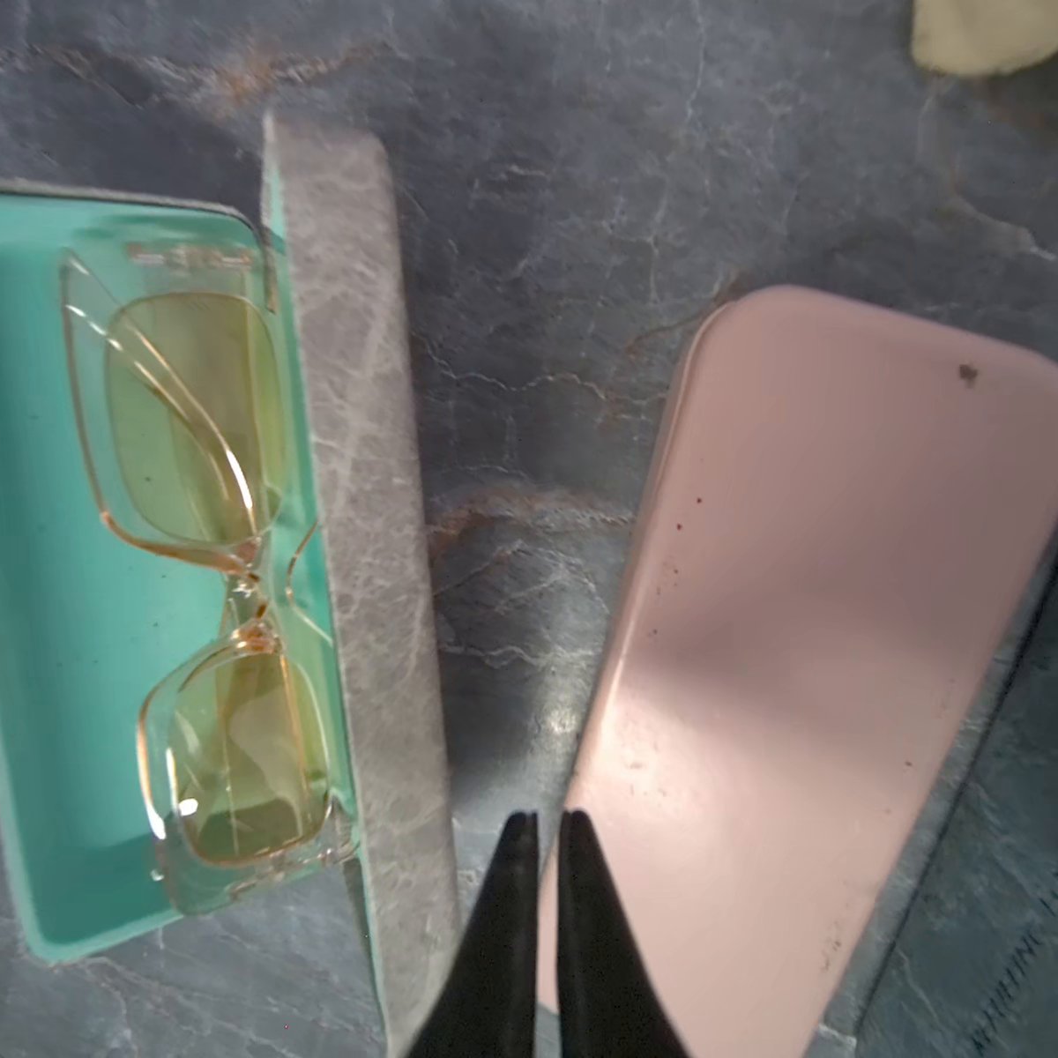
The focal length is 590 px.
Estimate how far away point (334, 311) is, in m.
0.091
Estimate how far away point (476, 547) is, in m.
0.155
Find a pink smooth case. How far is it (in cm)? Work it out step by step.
Location: (868, 460)
Edges: (620, 605), (951, 742)
Size in pixels = sqrt((951 - 620)^2 + (742 - 605)^2) = 358 px
Real size ≈ 6.7 cm
Distance = focal length * real size / size in pixels = 590 * 6.7 / 358 = 11.0 cm
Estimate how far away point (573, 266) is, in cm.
13.8
